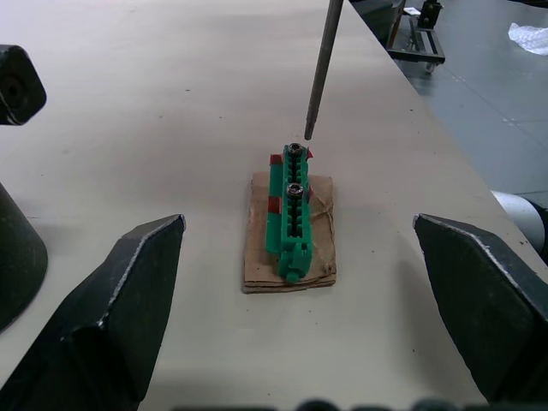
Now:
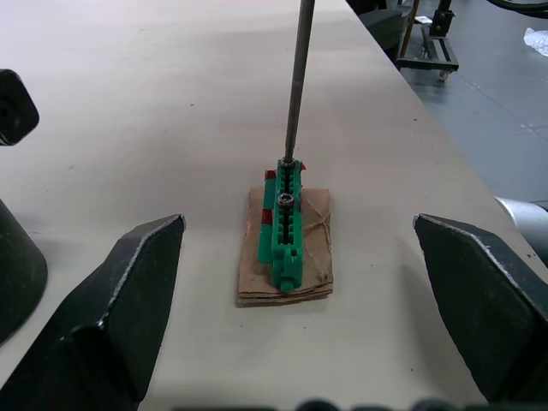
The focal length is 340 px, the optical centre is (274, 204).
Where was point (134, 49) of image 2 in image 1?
[126, 28]
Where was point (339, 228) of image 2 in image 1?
[341, 217]
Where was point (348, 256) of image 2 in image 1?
[350, 245]
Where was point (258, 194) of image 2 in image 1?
[262, 180]
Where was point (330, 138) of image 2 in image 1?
[330, 128]
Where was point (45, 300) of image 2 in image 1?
[46, 285]
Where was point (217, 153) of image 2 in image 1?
[216, 140]
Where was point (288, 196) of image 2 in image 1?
[297, 186]
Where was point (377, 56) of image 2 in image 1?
[373, 46]
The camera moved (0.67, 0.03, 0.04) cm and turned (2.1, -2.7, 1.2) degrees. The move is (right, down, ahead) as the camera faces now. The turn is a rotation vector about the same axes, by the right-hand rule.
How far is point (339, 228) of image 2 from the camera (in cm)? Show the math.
Match in image 1: (341, 217)
Lens distortion: small
Without the rotation = (341, 217) rotated by (-2.1, 2.7, -1.2) degrees = (358, 228)
Shift in x = 358 - 339 = 19 px
Pixels from centre = 358 - 274 = 84 px
Depth = (focal length × move right - pixels from centre × move ahead) / shift = (340 × 0.67 - 84 × 0.04) / 19 = (227.8 - 3.36) / 19 = 224.44 / 19 = 11.8 cm
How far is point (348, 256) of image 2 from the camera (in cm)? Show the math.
Match in image 1: (350, 245)
Lens distortion: small
Without the rotation = (350, 245) rotated by (-2.1, 2.7, -1.2) degrees = (368, 256)
Shift in x = 368 - 348 = 20 px
Pixels from centre = 368 - 274 = 94 px
Depth = (focal length × move right - pixels from centre × move ahead) / shift = (340 × 0.67 - 94 × 0.04) / 20 = (227.8 - 3.76) / 20 = 224.04 / 20 = 11.2 cm
